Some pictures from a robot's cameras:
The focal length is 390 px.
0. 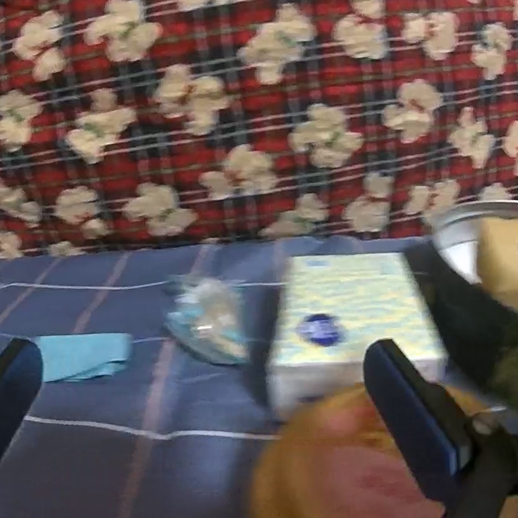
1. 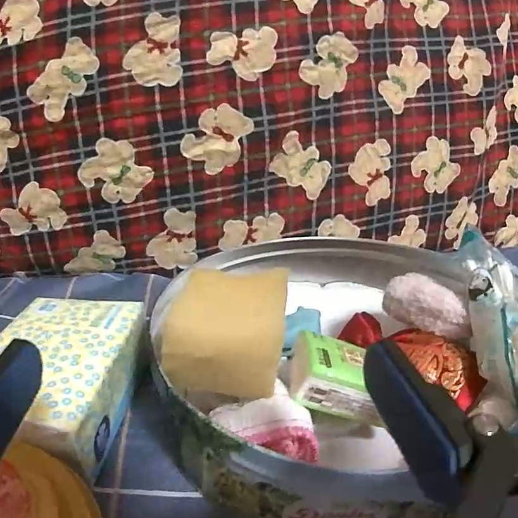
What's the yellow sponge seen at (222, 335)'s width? 5.8cm
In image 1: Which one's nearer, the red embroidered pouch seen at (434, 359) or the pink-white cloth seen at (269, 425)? the pink-white cloth
